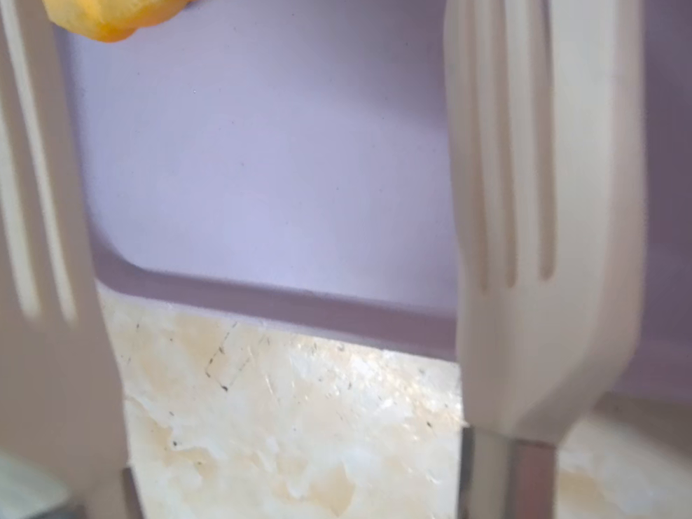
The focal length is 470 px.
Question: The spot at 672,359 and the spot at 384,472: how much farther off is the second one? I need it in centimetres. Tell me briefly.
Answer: Something like 4.2 centimeters.

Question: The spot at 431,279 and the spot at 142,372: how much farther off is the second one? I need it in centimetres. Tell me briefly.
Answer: Something like 6.4 centimeters.

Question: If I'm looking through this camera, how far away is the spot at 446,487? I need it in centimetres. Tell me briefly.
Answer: I'd say 14.4 centimeters.

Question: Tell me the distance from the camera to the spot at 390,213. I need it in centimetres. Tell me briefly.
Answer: It's 13.6 centimeters away.

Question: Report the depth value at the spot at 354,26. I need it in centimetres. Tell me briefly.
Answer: Looks like 13.2 centimeters.

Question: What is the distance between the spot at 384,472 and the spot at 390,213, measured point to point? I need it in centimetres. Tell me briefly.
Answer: I get 8.0 centimeters.

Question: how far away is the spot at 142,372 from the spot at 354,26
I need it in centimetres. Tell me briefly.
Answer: 15.3 centimeters

